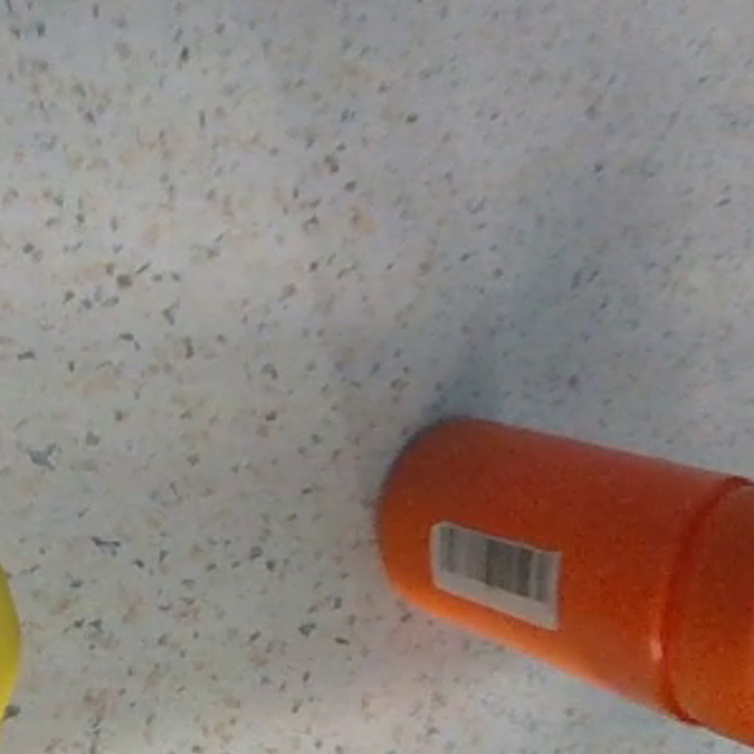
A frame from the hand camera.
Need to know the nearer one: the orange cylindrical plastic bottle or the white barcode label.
orange cylindrical plastic bottle
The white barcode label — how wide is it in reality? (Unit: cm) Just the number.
1.6
